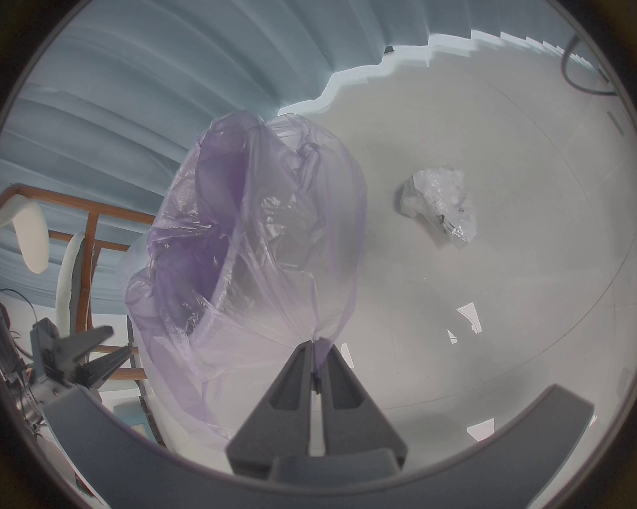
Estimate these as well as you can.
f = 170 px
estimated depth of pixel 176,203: 7 in
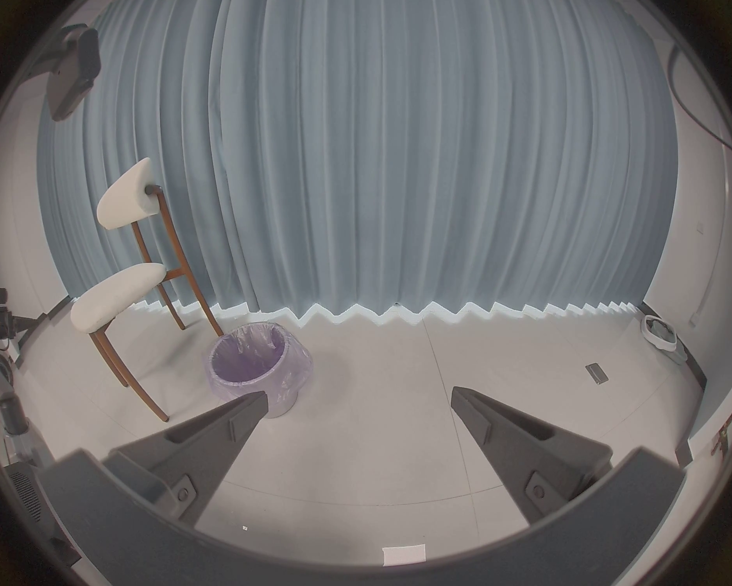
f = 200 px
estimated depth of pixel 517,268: 34 in
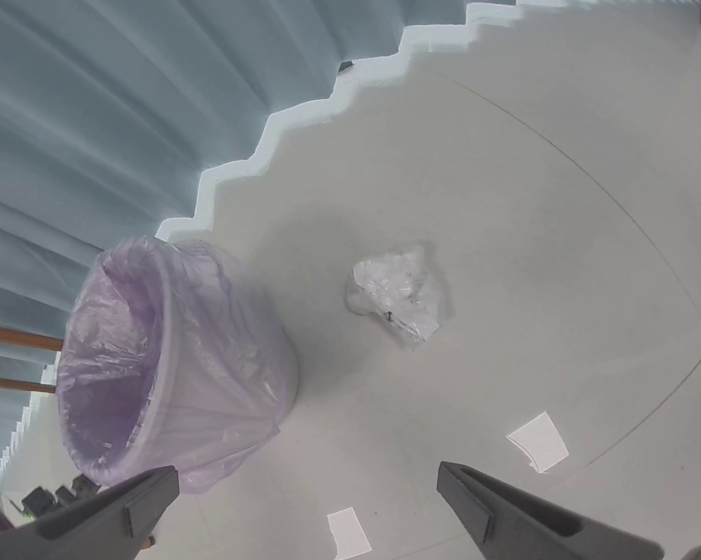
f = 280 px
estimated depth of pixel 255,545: 11 in
